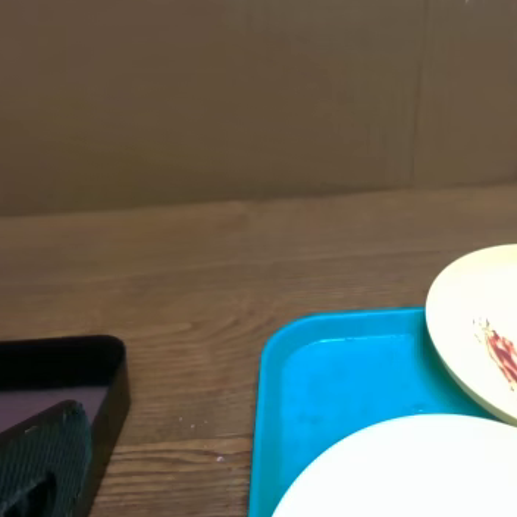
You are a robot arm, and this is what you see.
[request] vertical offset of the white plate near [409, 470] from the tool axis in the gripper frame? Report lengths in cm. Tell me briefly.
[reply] Go 14.9 centimeters down.
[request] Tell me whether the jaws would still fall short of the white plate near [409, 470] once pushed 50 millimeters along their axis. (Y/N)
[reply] Y
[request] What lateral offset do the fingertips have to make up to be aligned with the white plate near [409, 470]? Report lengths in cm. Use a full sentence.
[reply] Taken left-right from the claw, the white plate near [409, 470] is located 4.8 centimeters right.
